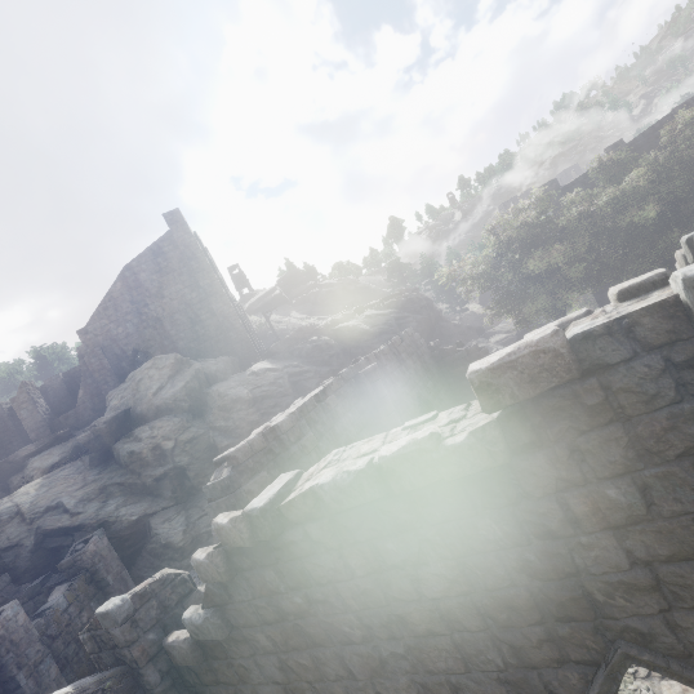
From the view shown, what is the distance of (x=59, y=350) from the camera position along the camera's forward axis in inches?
3164

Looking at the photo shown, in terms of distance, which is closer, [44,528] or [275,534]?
[275,534]

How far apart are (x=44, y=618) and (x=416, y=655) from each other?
1644cm

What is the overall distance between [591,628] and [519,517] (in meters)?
1.18

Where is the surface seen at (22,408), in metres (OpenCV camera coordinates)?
(-22.16, 4.24, 29.21)

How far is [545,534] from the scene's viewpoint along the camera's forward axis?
352cm

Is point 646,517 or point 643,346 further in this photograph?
point 646,517

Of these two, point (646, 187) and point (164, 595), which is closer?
point (164, 595)

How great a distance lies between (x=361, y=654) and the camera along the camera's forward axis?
189 inches

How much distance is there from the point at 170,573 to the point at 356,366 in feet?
31.3

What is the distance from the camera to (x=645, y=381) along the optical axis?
2.90 meters

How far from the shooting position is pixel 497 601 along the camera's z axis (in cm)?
388

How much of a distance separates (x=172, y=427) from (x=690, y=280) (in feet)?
77.2

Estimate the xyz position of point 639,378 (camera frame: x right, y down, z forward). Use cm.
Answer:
(213, 23, 291)

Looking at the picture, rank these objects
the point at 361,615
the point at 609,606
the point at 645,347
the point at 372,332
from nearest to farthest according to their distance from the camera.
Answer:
1. the point at 645,347
2. the point at 609,606
3. the point at 361,615
4. the point at 372,332

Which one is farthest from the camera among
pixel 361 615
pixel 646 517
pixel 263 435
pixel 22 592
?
pixel 22 592

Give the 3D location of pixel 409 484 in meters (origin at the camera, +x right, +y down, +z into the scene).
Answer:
(0.60, 1.30, 3.87)

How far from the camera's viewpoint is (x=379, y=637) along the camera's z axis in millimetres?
4627

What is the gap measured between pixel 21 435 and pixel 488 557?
40.8m

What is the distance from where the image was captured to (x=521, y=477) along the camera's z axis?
3.49m

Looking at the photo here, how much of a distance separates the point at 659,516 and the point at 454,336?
34.4 meters

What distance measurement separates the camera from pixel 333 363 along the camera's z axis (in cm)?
2826

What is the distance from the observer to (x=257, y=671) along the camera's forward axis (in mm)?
5672
